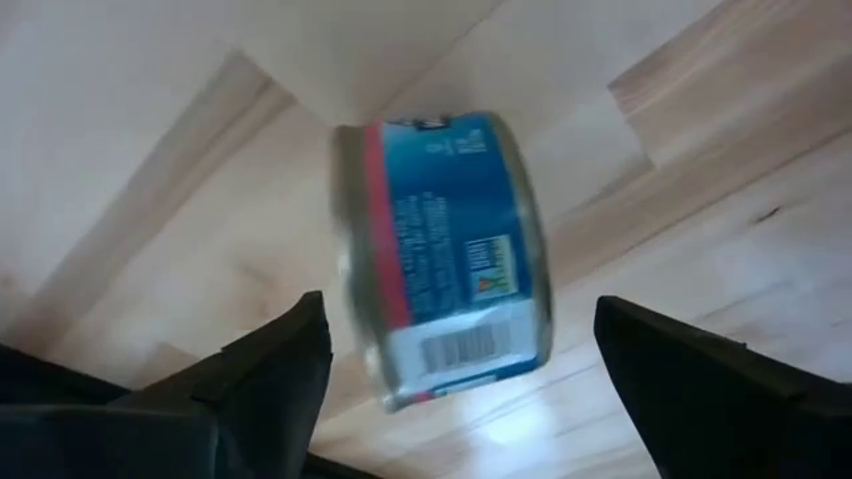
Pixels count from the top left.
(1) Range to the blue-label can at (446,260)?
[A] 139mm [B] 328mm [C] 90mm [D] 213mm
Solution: [C]
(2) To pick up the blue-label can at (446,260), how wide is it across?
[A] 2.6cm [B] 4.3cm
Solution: [B]
